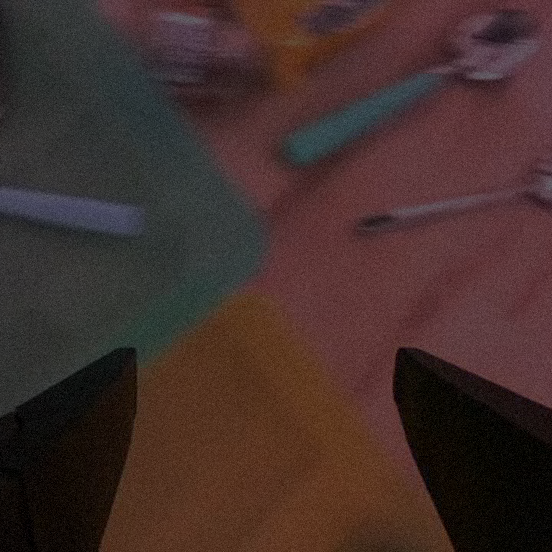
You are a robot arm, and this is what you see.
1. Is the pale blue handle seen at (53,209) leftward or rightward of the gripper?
My answer: left.
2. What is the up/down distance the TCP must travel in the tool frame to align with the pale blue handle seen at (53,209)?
8 millimeters up in the tool frame.
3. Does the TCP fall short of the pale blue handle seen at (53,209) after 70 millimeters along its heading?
Yes.
